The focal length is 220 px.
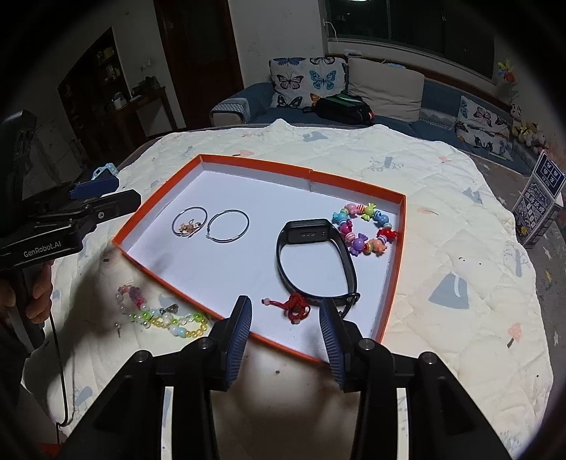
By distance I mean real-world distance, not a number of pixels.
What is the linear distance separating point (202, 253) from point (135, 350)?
127 mm

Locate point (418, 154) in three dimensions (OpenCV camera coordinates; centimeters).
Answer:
(23.8, -15.9, 30.6)

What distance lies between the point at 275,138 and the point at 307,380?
14.90 inches

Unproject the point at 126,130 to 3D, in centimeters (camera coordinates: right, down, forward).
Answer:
(-156.8, -113.5, 150.8)

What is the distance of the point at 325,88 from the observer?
1340mm

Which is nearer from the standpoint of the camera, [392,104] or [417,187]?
[417,187]

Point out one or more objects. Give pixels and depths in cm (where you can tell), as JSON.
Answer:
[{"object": "red knotted charm", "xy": [295, 309], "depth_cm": 17.2}, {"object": "orange-rimmed white tray", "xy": [398, 226]}, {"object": "pastel bead bracelet", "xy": [166, 316]}, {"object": "black smart band", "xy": [315, 257]}, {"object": "blue printed box", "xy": [539, 205]}, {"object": "colourful candy-bead bracelet", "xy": [365, 228]}]

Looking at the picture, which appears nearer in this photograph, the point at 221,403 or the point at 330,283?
the point at 221,403

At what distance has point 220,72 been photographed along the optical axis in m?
1.628

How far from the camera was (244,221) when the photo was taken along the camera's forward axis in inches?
9.57

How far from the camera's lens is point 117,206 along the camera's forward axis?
0.128 meters

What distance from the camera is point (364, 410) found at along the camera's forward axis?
1.83 inches

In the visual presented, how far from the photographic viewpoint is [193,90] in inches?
71.88

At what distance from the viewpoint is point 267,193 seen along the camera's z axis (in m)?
0.270

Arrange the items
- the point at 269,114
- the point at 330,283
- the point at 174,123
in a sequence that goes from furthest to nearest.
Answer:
the point at 174,123 > the point at 269,114 > the point at 330,283

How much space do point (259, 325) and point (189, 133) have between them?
0.523 metres

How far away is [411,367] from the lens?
6.5 cm

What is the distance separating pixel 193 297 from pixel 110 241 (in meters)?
0.196
